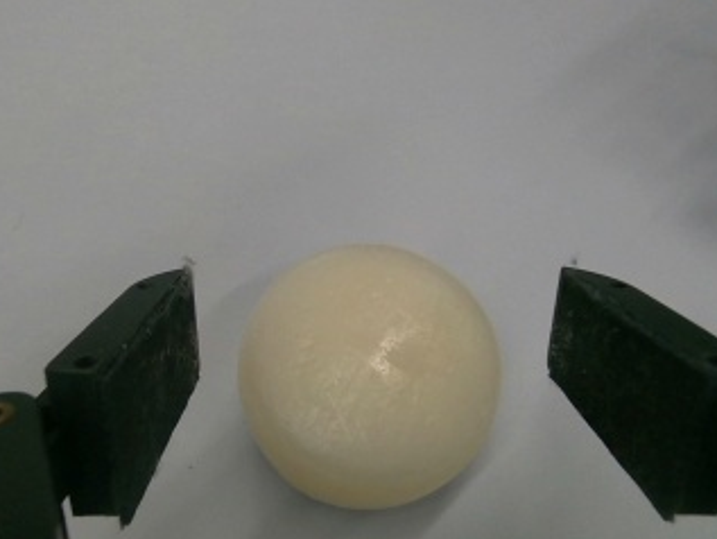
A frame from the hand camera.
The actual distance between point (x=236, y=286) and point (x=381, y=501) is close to 3 in.
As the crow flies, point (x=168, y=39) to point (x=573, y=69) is 8 in.
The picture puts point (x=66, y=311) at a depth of 6 in.
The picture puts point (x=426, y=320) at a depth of 5 in.
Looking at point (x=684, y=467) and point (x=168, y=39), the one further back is point (x=168, y=39).
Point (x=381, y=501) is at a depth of 4 in.
